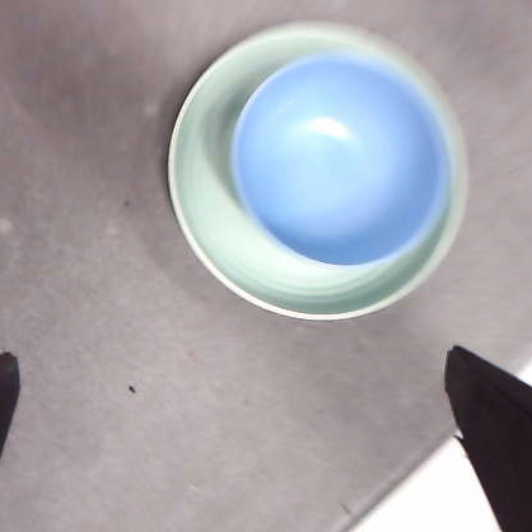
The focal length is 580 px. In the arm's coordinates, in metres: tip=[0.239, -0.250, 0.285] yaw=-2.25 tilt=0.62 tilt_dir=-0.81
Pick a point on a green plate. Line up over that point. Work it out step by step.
Green plate: pixel (280, 280)
Going straight down, the gripper lands at: (200, 373)
Error right in the image ≈ 0.053 m
Error up in the image ≈ 0.060 m
Image right, in the arm's axes = (cos(yaw), sin(yaw)) = (cos(-2.25), sin(-2.25)) = (-0.628, -0.778)
Image up, in the arm's axes = (-sin(yaw), cos(yaw)) = (0.778, -0.628)
Move = error right × image right + error up × image up = 0.053 × (-0.628, -0.778) + 0.060 × (0.778, -0.628) = (0.013, -0.079) m
New position = tip + move = (0.239, -0.250) + (0.013, -0.079) = (0.252, -0.329) m
Distance to move = √(0.013² + (-0.079)²) = 0.080 m
Lined up already (within 0.02 m)? 0.080 ≥ 0.02, so no
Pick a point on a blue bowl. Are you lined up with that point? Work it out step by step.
Blue bowl: pixel (340, 155)
Going straight down, the gripper lands at: (200, 373)
Error right in the image ≈ 0.096 m
Error up in the image ≈ 0.147 m
Image right, in the arm's axes = (cos(yaw), sin(yaw)) = (cos(-2.25), sin(-2.25)) = (-0.628, -0.778)
Image up, in the arm's axes = (-sin(yaw), cos(yaw)) = (0.778, -0.628)
Move = error right × image right + error up × image up = 0.096 × (-0.628, -0.778) + 0.147 × (0.778, -0.628) = (0.054, -0.167) m
New position = tip + move = (0.239, -0.250) + (0.054, -0.167) = (0.293, -0.417) m
Distance to move = √(0.054² + (-0.167)²) = 0.176 m
Lined up (within 0.02 m)? 0.176 ≥ 0.02, so no
